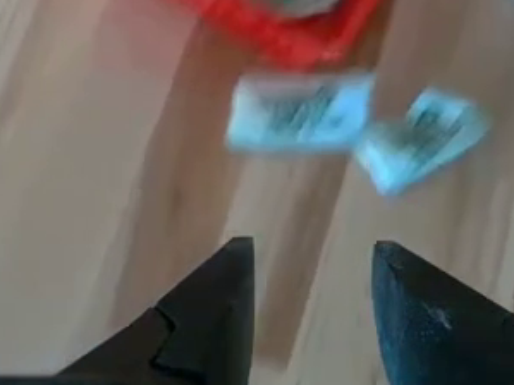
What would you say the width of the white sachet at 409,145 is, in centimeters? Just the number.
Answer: 2.8
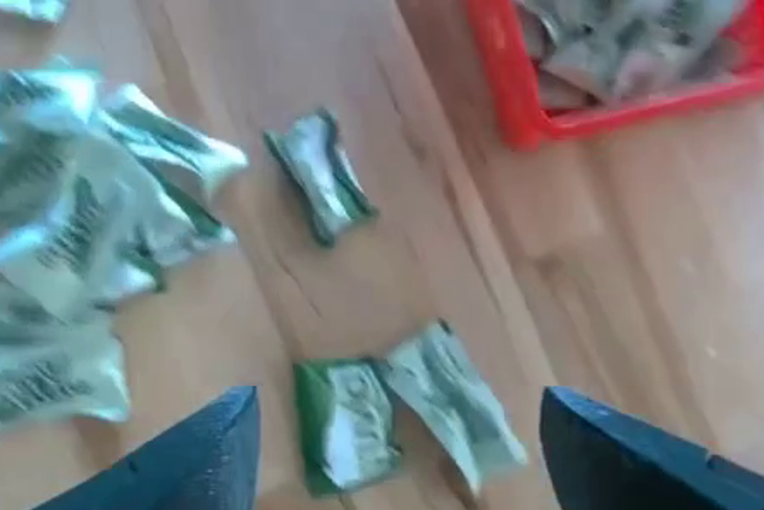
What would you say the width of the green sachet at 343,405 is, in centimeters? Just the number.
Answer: 3.4
